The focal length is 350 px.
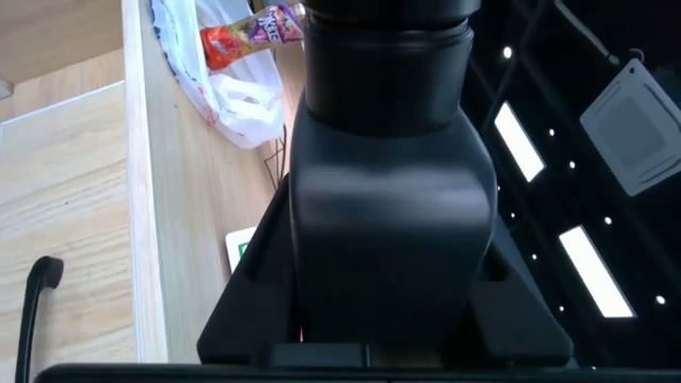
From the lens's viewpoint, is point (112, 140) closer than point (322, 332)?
No

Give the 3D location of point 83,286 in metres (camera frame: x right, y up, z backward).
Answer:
(-0.203, -0.075, -0.274)

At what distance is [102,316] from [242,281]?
0.256m

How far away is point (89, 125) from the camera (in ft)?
1.100

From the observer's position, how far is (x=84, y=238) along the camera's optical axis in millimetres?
289

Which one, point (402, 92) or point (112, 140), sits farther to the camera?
point (112, 140)

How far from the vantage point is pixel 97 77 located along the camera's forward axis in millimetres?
1055

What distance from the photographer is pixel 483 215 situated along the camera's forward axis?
0.063 meters

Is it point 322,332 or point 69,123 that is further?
point 69,123

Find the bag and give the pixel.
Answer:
[230, 101]

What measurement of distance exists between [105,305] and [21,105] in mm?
1163

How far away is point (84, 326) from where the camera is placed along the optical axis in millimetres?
264

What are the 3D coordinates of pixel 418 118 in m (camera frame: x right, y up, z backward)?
(0.015, 0.014, -0.066)

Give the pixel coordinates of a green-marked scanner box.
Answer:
[241, 249]

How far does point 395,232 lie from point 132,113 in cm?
35.1

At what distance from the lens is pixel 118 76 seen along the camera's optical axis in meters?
1.040

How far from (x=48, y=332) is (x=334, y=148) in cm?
31.9

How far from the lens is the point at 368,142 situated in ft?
0.219

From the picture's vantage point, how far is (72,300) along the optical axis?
27.0 centimetres
